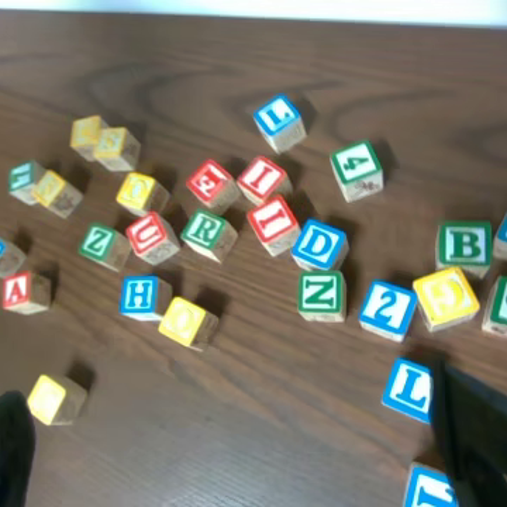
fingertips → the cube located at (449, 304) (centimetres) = 23.7
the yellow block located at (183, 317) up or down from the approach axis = down
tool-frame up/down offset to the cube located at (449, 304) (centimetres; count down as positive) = 7.6
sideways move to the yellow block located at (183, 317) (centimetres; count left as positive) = 2.5
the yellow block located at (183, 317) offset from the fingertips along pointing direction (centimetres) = 22.0
